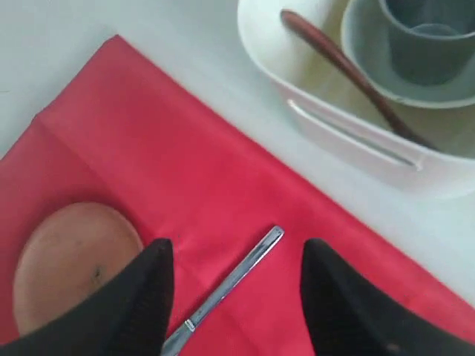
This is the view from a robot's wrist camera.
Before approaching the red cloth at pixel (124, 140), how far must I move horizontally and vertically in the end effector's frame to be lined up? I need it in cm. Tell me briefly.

Move the gripper 11.2 centimetres left and 3.4 centimetres down.

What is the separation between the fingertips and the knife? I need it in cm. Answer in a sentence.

The gap between the jaw tips and the knife is about 21.7 centimetres.

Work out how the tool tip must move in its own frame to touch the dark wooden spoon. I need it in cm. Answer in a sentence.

In gripper coordinates, the offset from the fingertips to the dark wooden spoon is 5.6 centimetres right, 6.4 centimetres up and 15.3 centimetres forward.

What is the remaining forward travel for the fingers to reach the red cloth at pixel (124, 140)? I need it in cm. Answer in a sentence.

The axial distance from the jaws to the red cloth is 25.8 centimetres.

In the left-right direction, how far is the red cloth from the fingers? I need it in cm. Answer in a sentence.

Laterally, the red cloth lies away from the gripper tips by 11.2 centimetres left.

